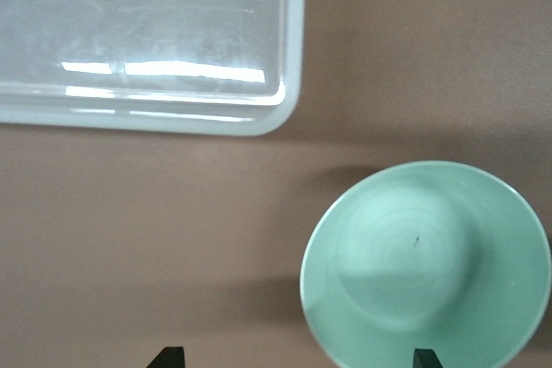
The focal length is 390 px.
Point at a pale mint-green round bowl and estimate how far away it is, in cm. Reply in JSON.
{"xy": [430, 256], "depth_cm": 23.0}
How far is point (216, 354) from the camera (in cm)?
24.7
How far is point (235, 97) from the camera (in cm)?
20.7
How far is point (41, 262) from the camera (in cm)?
23.1
